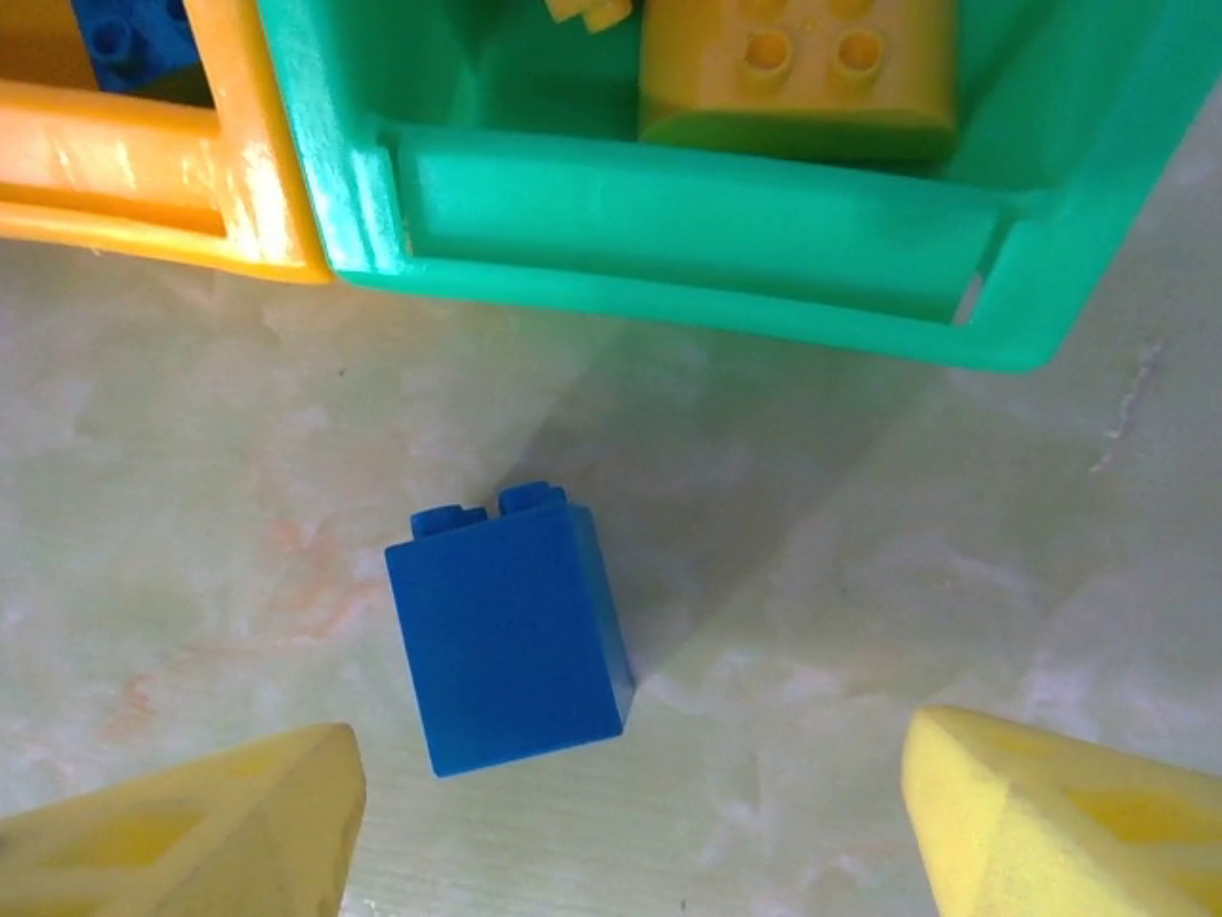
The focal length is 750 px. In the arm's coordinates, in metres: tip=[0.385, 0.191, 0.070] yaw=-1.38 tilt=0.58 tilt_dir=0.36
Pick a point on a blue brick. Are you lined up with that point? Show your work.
Blue brick: pixel (503, 600)
Spot straight below the gripper: (660, 680)
Gap right in the image ≈ -0.023 m
Gap up in the image ≈ 0.018 m
Image right, in the arm's axes = (cos(yaw), sin(yaw)) = (cos(-1.38), sin(-1.38)) = (0.190, -0.982)
Image up, in the arm's axes = (-sin(yaw), cos(yaw)) = (0.982, 0.190)
Move = gap right * image right + gap up * image up = -0.023 * (0.190, -0.982) + 0.018 * (0.982, 0.190) = (0.013, 0.026) m
Target = tip + move = (0.385, 0.191) + (0.013, 0.026) = (0.398, 0.217) m
Distance to move = sqrt(0.013^2 + 0.026^2) = 0.029 m
Lined up (within 0.02 m)? 0.029 >= 0.02, so no
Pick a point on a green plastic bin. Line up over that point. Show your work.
Green plastic bin: pixel (478, 170)
Spot straight below the gripper: (660, 680)
Gap right in the image ≈ -0.023 m
Gap up in the image ≈ 0.083 m
Image right, in the arm's axes = (cos(yaw), sin(yaw)) = (cos(-1.38), sin(-1.38)) = (0.190, -0.982)
Image up, in the arm's axes = (-sin(yaw), cos(yaw)) = (0.982, 0.190)
Move = gap right * image right + gap up * image up = -0.023 * (0.190, -0.982) + 0.083 * (0.982, 0.190) = (0.077, 0.038) m
Target = tip + move = (0.385, 0.191) + (0.077, 0.038) = (0.462, 0.229) m
Distance to move = sqrt(0.077^2 + 0.038^2) = 0.086 m
Lined up before the move (within 0.02 m)? 0.086 >= 0.02, so no
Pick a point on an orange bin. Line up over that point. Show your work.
Orange bin: pixel (117, 172)
Spot straight below the gripper: (660, 680)
Gap right in the image ≈ -0.086 m
Gap up in the image ≈ 0.090 m
Image right, in the arm's axes = (cos(yaw), sin(yaw)) = (cos(-1.38), sin(-1.38)) = (0.190, -0.982)
Image up, in the arm's axes = (-sin(yaw), cos(yaw)) = (0.982, 0.190)
Move = gap right * image right + gap up * image up = -0.086 * (0.190, -0.982) + 0.090 * (0.982, 0.190) = (0.072, 0.102) m
Target = tip + move = (0.385, 0.191) + (0.072, 0.102) = (0.457, 0.293) m
Distance to move = sqrt(0.072^2 + 0.102^2) = 0.125 m
Lined up before the move (within 0.02 m)? 0.125 >= 0.02, so no
